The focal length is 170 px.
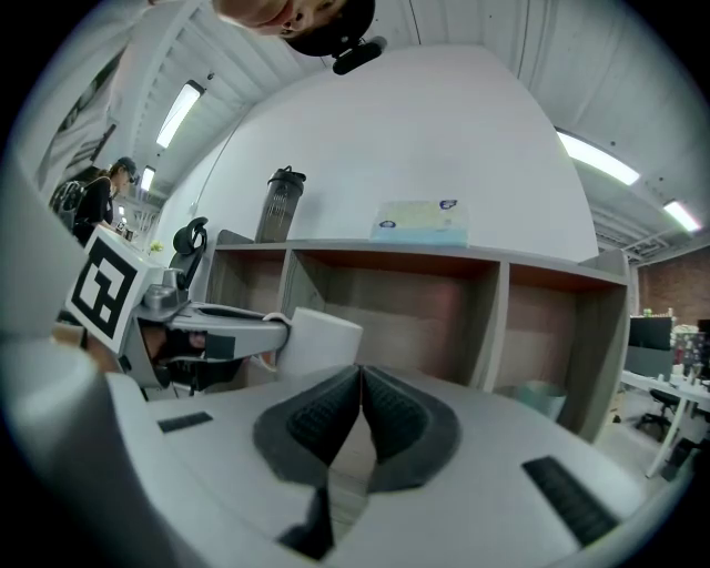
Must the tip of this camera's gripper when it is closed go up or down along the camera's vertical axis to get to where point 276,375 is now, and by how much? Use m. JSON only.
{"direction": "down", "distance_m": 0.047}

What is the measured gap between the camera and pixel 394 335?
31.7 cm

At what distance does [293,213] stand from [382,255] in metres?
0.27

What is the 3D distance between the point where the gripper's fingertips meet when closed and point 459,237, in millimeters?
181

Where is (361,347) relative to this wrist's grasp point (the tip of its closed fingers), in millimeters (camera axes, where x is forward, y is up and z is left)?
(229, -84, -13)

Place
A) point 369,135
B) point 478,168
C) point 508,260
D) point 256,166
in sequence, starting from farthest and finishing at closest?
point 256,166
point 369,135
point 478,168
point 508,260

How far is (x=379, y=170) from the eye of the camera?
0.38 meters

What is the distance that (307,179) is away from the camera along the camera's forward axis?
472 millimetres

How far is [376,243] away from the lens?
21.8cm

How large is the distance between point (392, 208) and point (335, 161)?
0.34 m

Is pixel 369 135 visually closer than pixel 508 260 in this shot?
No

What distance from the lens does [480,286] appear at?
22.2 cm

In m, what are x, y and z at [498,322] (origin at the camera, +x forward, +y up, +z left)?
(0.152, -0.045, -0.156)

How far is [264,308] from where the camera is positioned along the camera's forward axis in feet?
1.44

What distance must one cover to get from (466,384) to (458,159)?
1.544 ft

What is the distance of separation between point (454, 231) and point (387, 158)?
1.086 ft

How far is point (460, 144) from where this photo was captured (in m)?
0.32

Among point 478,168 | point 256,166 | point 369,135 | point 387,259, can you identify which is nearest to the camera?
point 387,259

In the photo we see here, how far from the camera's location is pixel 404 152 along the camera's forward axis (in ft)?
1.20

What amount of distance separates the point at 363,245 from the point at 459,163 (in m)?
0.34

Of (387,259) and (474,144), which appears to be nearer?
(387,259)

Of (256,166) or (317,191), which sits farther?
(256,166)

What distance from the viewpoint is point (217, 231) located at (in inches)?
25.61

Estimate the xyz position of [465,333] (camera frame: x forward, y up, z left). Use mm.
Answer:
(269, -94, -195)

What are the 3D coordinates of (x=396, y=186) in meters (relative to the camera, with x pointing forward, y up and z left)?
(0.360, 0.224, -0.090)

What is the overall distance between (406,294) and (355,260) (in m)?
0.12

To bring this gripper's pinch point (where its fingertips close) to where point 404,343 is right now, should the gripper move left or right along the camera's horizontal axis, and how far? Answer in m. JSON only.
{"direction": "right", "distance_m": 0.096}
